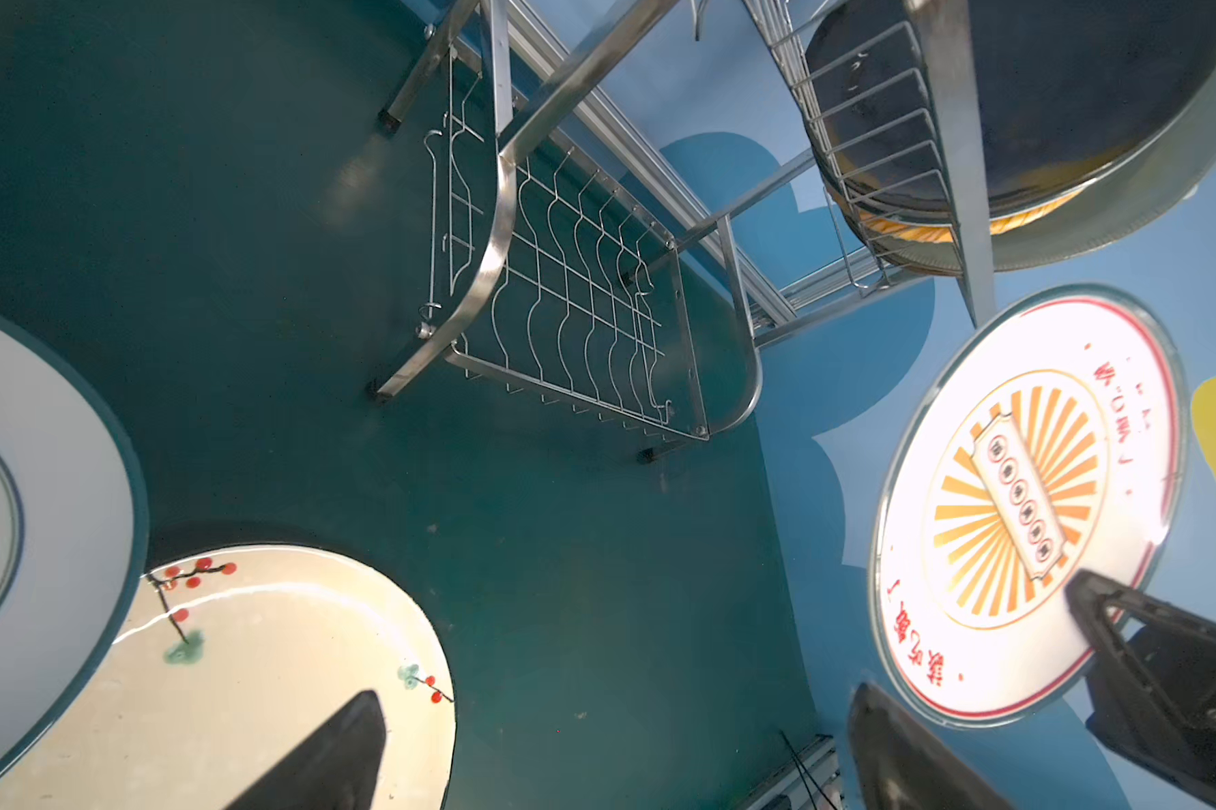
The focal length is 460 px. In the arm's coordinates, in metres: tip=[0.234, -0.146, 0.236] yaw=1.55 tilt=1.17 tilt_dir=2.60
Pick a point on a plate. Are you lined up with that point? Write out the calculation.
Plate: pixel (1032, 487)
Where the gripper would land if lowered vertically: (265, 700)
Gap right in the picture ≈ 0.186 m
Gap up in the picture ≈ 0.077 m
Picture right, in the arm's axes = (cos(yaw), sin(yaw)) = (cos(1.55), sin(1.55)) = (0.021, 1.000)
Picture up, in the arm's axes = (-sin(yaw), cos(yaw)) = (-1.000, 0.021)
Move = gap right × picture right + gap up × picture up = 0.186 × (0.021, 1.000) + 0.077 × (-1.000, 0.021) = (-0.073, 0.188) m
Target = tip + move = (0.234, -0.146) + (-0.073, 0.188) = (0.161, 0.042) m
Distance to move = √((-0.073)² + 0.188²) = 0.202 m
Lined up (within 0.02 m)? 0.202 ≥ 0.02, so no
